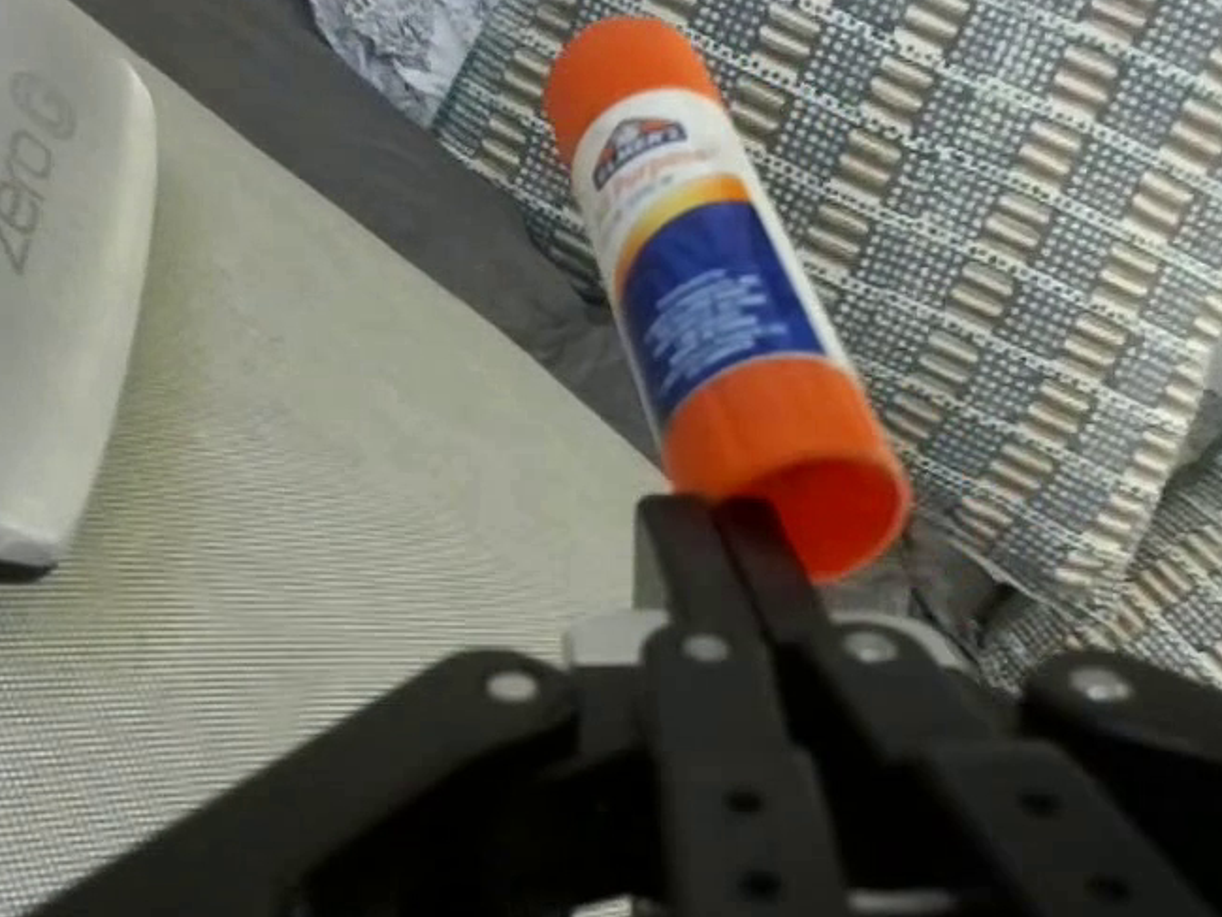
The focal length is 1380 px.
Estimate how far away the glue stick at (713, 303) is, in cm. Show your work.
True size ~ 2.6 cm
Edges: (625, 347), (799, 261)
Size in pixels = sqrt((799 - 625)**2 + (347 - 261)**2) = 194 px
Distance = focal length * true size / size in pixels = 1380 * 2.6 / 194 = 18.5 cm
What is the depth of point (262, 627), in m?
0.283
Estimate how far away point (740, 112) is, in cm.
73.1
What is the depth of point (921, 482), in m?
0.765
